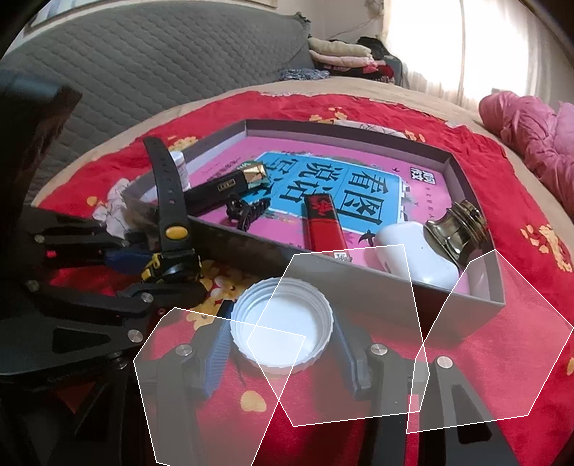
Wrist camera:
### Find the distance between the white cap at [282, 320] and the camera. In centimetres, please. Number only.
11.2

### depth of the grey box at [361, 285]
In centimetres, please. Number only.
10.4

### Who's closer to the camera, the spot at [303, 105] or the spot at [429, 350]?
spot at [429, 350]

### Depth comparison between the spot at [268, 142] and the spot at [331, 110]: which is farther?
spot at [331, 110]

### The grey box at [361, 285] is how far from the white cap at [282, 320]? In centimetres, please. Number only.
4.4

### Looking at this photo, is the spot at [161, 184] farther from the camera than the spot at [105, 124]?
Nope.

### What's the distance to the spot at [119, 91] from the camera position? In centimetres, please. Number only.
47.9

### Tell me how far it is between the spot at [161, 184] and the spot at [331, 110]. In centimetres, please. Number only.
38.7

